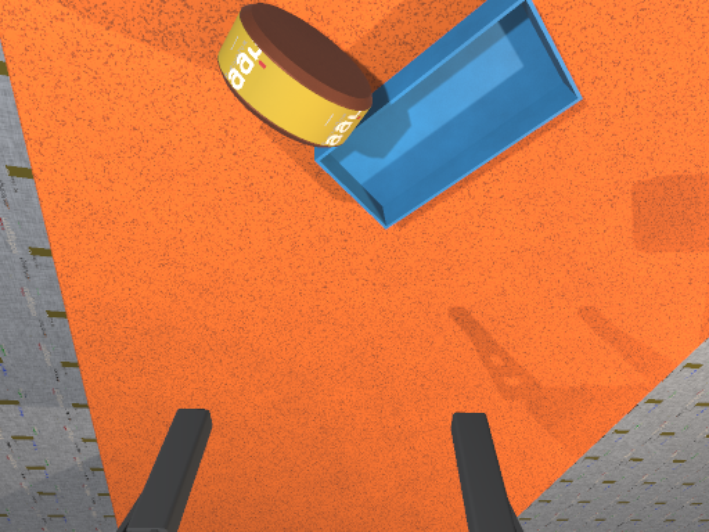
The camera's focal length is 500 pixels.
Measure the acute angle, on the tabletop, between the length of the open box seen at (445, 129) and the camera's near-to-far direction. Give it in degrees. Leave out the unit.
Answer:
55
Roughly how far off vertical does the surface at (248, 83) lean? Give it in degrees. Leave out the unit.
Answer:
53
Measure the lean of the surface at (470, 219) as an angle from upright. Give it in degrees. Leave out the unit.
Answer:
90
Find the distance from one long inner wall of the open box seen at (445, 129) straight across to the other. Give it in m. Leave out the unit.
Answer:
0.076
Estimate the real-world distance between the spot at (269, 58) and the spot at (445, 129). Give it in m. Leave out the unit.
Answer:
0.158
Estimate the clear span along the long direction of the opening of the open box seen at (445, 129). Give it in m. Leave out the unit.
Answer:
0.154
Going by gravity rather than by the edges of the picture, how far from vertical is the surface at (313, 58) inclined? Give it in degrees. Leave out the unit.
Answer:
0
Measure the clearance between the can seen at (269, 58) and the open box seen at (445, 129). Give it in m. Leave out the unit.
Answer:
0.011
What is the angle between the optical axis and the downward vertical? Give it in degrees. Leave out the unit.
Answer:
43
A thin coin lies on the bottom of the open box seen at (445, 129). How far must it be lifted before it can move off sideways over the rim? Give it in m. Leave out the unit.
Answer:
0.025
